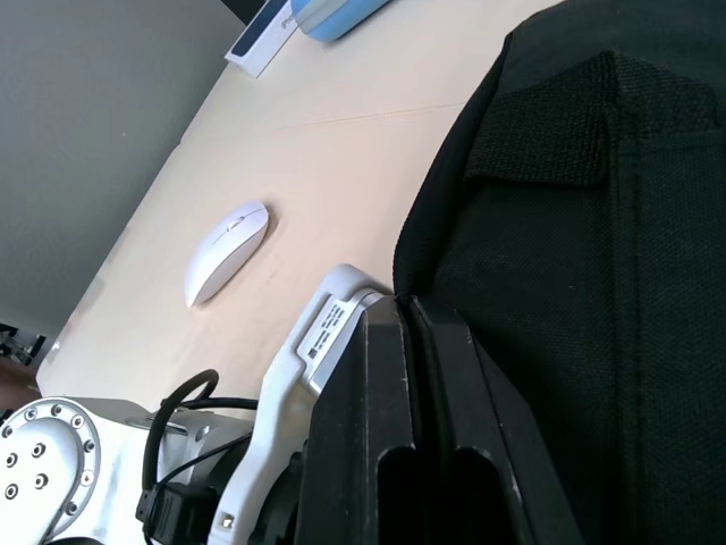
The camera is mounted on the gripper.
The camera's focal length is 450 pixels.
Query: I'd like to know which is nearer the camera: point <221, 442> or point <322, 359>.
Result: Point <322, 359> sits closer.
Query: I'd like to know which is nearer the camera: point <489, 288> or point <276, 396>.
Result: Point <489, 288> sits closer.
Query: I'd like to know which is nearer the camera: point <677, 365> or point <197, 418>.
Result: Point <677, 365> sits closer.
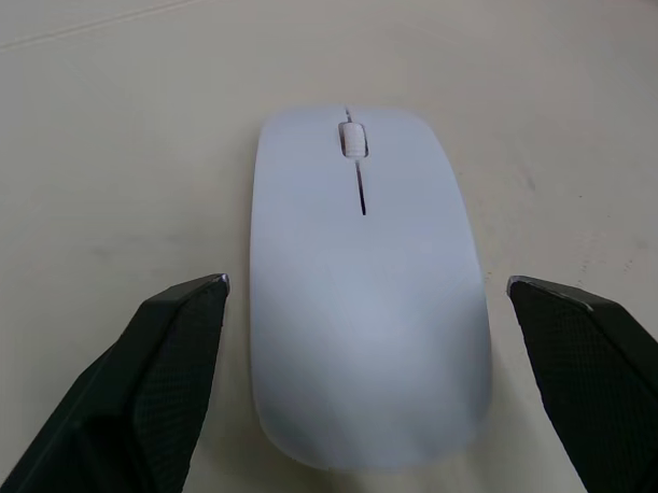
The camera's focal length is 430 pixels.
Query: I'd like to know which is nearer the camera: point <220, 236> or point <489, 447>.
Result: Point <489, 447> sits closer.
